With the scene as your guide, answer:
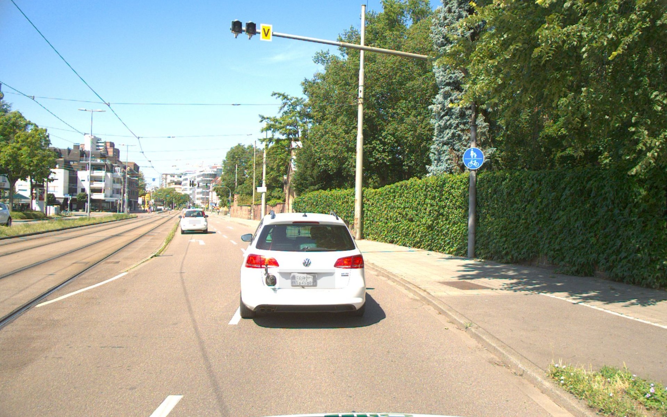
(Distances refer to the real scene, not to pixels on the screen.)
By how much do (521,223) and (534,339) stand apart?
28.9 feet

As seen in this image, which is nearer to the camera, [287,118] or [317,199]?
[317,199]

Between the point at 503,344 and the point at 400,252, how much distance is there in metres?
10.9

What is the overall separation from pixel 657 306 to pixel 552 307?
1458 mm

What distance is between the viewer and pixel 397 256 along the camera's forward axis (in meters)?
16.2

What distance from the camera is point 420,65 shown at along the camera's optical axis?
34.2 ft

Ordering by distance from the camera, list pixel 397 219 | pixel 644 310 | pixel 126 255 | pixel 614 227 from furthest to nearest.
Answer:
pixel 397 219 → pixel 126 255 → pixel 614 227 → pixel 644 310

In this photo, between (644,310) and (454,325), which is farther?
(644,310)

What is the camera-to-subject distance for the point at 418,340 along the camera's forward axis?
21.5 ft

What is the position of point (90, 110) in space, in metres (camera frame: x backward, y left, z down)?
(-52.69, 23.33, -8.46)

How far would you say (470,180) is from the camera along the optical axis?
54.6ft

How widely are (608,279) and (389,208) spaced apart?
13.6m

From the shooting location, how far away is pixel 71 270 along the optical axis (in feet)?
43.9

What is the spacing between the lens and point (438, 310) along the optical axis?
827 cm

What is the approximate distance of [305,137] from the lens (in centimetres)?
4785

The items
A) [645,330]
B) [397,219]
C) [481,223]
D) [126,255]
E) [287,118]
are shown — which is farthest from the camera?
[287,118]

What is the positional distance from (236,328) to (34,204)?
251ft

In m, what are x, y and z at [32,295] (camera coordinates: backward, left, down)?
(-9.57, 5.22, 1.47)

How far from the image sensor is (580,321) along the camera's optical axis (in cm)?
711

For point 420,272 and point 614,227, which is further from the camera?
point 420,272

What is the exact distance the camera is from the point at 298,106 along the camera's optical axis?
48585 millimetres

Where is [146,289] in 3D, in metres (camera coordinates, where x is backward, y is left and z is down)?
(-10.49, 3.61, 1.50)

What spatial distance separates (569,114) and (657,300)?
3.00 metres
